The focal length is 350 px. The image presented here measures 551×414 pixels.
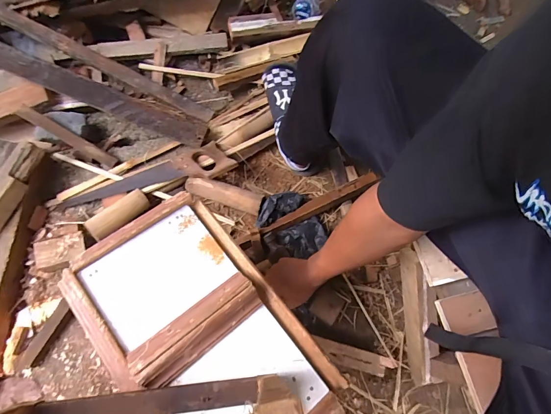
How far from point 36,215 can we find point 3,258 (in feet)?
0.401

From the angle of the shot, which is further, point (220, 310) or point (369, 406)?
point (369, 406)

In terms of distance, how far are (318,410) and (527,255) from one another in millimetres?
307

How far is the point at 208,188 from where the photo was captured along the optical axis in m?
0.793

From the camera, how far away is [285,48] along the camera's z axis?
0.993 meters

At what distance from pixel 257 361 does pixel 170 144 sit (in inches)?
22.79

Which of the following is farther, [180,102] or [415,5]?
[180,102]

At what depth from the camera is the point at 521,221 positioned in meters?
0.374

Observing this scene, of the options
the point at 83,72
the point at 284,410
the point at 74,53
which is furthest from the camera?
the point at 83,72

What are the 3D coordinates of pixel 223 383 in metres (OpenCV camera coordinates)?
(-0.061, 0.210, 0.410)

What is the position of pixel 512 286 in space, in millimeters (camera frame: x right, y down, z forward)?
(270, 91, 394)

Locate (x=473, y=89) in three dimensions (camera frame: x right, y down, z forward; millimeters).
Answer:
(166, -99, 290)

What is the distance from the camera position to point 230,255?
1.666 ft

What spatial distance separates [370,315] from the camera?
0.755 m

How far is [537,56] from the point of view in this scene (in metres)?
0.237

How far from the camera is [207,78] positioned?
0.943 meters

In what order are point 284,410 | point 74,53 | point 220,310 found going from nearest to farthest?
point 284,410
point 220,310
point 74,53

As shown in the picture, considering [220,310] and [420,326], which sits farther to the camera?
[420,326]

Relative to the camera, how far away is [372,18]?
14.44 inches

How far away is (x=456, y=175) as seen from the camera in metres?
0.318

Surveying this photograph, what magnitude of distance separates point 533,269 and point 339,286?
1.402 feet

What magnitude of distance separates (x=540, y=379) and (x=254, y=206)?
0.571m
